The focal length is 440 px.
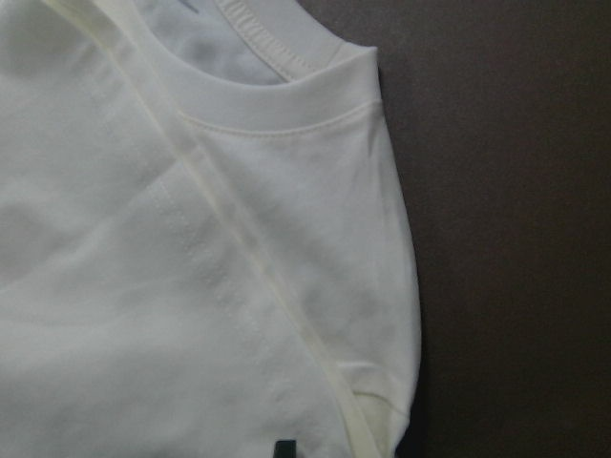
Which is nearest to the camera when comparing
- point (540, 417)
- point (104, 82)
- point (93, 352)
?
point (540, 417)

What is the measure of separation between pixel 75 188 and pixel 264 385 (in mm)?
121

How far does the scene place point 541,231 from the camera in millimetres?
161

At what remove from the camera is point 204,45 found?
0.20 m

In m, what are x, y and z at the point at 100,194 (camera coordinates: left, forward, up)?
(0.091, 0.194, 0.015)

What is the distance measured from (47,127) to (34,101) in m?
0.02

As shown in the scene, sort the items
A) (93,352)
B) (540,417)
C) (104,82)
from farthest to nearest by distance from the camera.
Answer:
1. (104,82)
2. (93,352)
3. (540,417)

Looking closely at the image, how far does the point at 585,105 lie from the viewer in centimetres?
16.4

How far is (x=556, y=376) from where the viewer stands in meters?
0.15

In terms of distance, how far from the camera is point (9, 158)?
20.6cm

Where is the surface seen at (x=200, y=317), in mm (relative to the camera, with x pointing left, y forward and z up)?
(43, 176, -36)

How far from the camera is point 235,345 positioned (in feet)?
0.56

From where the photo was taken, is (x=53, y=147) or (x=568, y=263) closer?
(x=568, y=263)

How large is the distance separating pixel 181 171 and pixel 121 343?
0.244 feet

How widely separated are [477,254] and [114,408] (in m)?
0.15

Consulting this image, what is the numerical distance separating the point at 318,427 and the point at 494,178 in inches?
4.40

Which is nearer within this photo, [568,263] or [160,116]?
[568,263]

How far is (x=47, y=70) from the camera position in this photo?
0.21m

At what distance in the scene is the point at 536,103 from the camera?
0.17 meters

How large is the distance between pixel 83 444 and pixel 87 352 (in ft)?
0.11

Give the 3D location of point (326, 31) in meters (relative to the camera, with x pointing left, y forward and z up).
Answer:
(-0.008, 0.184, 0.082)

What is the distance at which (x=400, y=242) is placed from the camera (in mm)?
168

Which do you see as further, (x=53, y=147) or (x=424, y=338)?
(x=53, y=147)
